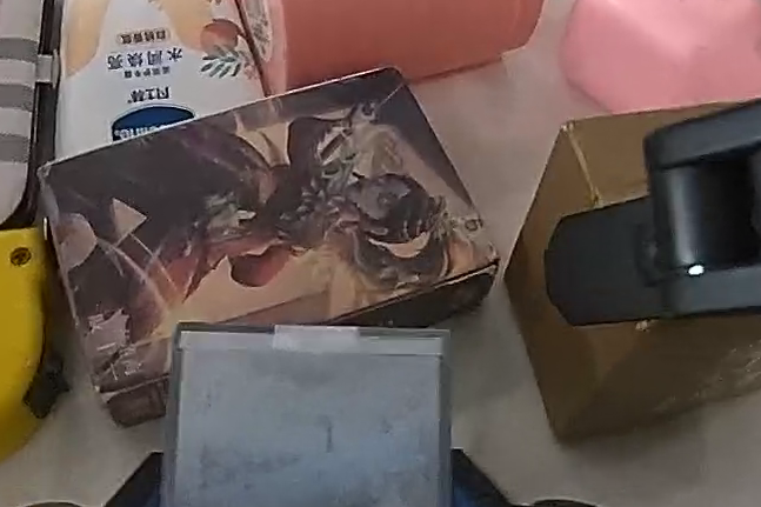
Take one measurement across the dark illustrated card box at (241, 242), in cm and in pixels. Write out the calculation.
True size ≈ 8.5 cm
Edges: (68, 303), (452, 169)
Apparent size = √((452 − 68)² + (303 − 169)²) = 407 px
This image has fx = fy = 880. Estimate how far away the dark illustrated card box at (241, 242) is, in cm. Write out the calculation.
Distance from the camera = focal length × true size ÷ apparent size = 880 × 8.5 ÷ 407 = 18.4 cm
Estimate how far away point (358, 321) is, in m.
0.174
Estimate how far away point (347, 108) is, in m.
0.194
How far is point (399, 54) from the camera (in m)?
0.206
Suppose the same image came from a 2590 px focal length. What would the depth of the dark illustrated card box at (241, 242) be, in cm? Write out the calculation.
Distance from the camera = focal length × true size ÷ apparent size = 2590 × 8.5 ÷ 407 = 54.1 cm
